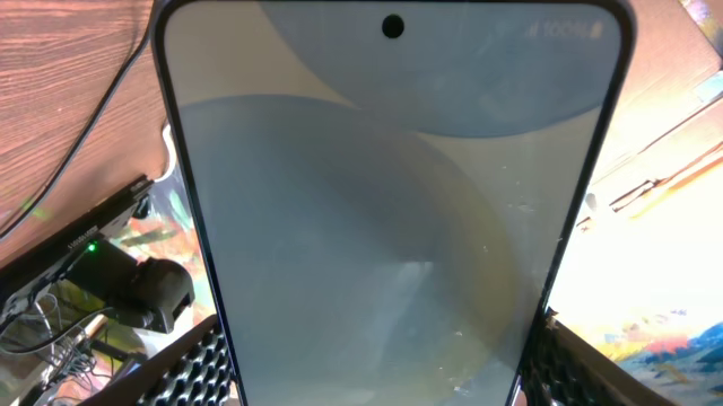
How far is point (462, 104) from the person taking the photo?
63mm

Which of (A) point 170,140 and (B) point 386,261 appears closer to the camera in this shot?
(B) point 386,261

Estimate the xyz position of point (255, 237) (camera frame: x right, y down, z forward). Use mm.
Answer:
(-22, 7, 76)

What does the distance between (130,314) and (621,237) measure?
1.09 metres

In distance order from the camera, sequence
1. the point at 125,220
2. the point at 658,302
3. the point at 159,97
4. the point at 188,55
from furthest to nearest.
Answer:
the point at 658,302
the point at 125,220
the point at 159,97
the point at 188,55

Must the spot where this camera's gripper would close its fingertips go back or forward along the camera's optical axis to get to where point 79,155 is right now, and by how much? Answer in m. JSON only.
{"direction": "forward", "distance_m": 0.253}

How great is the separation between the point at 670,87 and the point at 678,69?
3.6 cm

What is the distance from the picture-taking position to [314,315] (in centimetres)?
8.6

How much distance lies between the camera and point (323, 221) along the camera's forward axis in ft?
0.24

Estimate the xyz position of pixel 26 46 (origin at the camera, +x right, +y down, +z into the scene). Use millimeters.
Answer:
(-196, -92, 212)

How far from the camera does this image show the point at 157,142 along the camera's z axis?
516 millimetres

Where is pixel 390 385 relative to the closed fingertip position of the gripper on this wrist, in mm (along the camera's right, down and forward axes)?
(8, 15, 2)

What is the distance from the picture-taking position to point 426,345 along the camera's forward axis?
0.295 ft

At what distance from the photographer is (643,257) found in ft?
3.22

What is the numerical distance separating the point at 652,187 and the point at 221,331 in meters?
1.08

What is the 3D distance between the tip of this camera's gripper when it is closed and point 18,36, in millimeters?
253

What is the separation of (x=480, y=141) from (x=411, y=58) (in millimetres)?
19

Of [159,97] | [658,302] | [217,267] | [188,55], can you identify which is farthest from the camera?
[658,302]

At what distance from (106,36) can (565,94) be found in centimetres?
31.7

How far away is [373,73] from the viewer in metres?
0.06

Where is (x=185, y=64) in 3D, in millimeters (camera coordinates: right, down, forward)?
(-29, -23, 61)

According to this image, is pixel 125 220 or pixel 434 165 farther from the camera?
pixel 125 220

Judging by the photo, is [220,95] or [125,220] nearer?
[220,95]

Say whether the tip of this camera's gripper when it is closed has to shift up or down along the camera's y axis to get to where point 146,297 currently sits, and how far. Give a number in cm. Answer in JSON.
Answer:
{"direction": "down", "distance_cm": 7.6}

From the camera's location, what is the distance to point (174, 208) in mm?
1097

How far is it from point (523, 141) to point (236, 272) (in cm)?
6.4

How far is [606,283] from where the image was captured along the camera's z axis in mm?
1041
